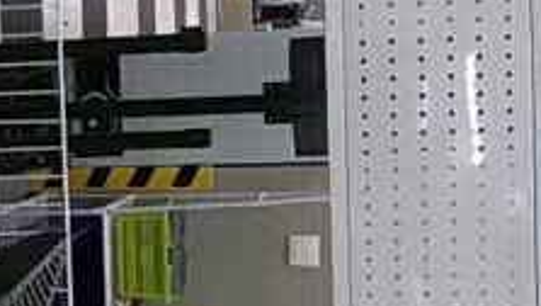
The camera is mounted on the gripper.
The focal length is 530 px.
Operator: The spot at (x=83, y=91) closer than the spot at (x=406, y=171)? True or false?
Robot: false
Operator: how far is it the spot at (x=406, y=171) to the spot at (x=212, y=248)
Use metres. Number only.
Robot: 1.83
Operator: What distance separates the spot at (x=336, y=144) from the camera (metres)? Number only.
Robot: 0.46
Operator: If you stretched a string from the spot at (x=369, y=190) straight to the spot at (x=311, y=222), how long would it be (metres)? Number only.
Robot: 1.70
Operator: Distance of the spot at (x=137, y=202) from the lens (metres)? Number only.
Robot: 2.12
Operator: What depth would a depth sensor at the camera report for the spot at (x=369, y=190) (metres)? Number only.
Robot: 0.47
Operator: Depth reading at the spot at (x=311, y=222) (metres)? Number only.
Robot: 2.15
